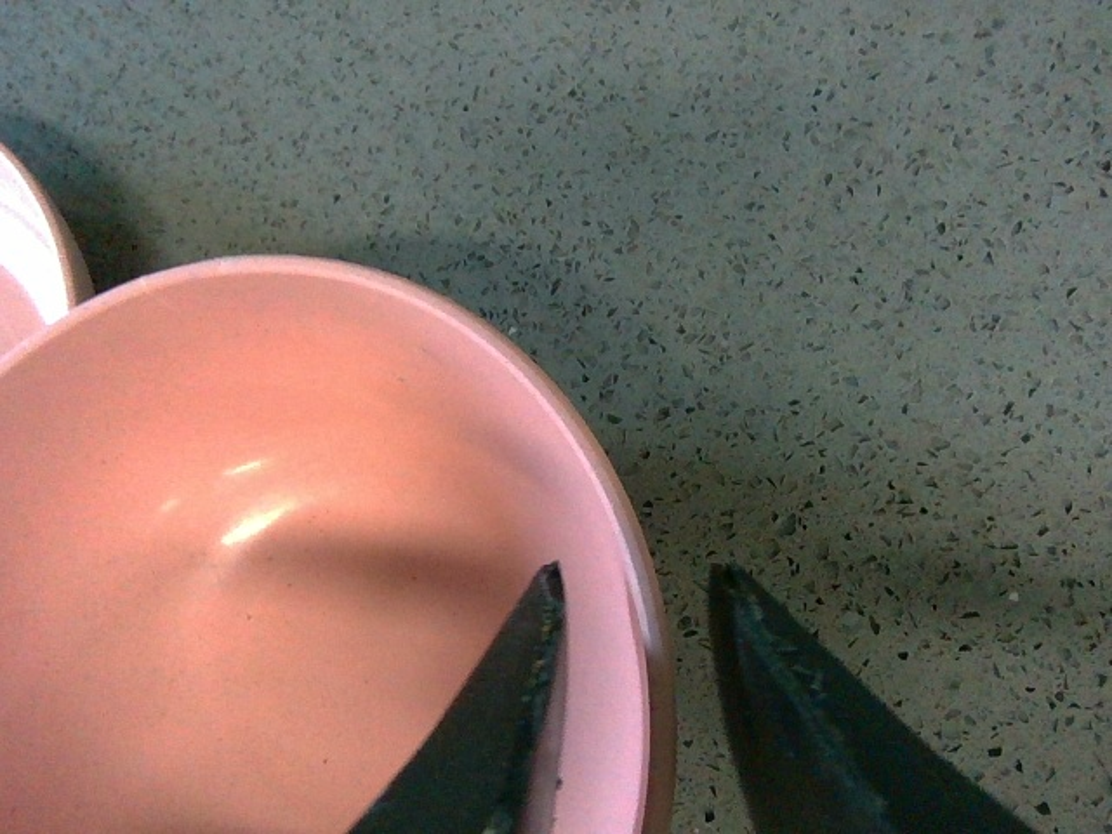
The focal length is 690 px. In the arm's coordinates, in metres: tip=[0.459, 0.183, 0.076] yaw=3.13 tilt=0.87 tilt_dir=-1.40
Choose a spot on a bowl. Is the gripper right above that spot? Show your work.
Bowl: pixel (291, 482)
Where the gripper would land: (610, 580)
Offset right in the image ≈ -0.072 m
Offset up in the image ≈ 0.024 m
Image right, in the arm's axes = (cos(yaw), sin(yaw)) = (cos(3.13), sin(3.13)) = (-1.000, 0.012)
Image up, in the arm's axes = (-sin(yaw), cos(yaw)) = (-0.012, -1.000)
Move = offset right × image right + offset up × image up = -0.072 × (-1.000, 0.012) + 0.024 × (-0.012, -1.000) = (0.072, -0.025) m
Goal = tip + move = (0.459, 0.183) + (0.072, -0.025) = (0.531, 0.158) m
Distance to move = √(0.072² + (-0.025)²) = 0.076 m
Lined up (within 0.02 m)? 0.076 ≥ 0.02, so no
